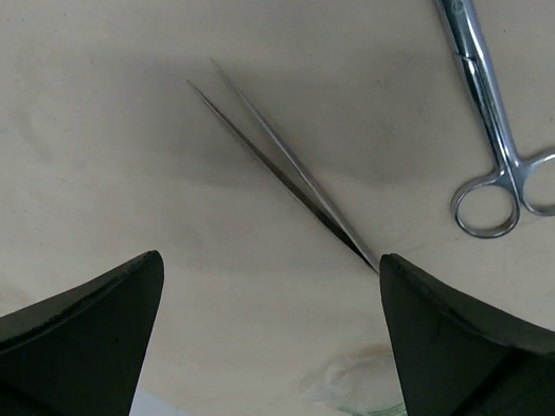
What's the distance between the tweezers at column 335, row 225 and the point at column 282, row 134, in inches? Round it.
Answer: around 2 inches
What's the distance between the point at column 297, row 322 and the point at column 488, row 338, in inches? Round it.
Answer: around 6 inches
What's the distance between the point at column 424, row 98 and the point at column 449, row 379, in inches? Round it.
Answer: around 4 inches
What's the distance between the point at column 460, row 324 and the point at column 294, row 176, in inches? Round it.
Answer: around 4 inches
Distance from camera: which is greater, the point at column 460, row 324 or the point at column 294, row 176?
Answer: the point at column 294, row 176
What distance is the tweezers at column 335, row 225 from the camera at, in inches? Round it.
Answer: around 7 inches
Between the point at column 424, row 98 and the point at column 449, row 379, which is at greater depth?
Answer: the point at column 424, row 98
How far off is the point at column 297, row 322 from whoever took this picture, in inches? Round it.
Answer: around 9 inches
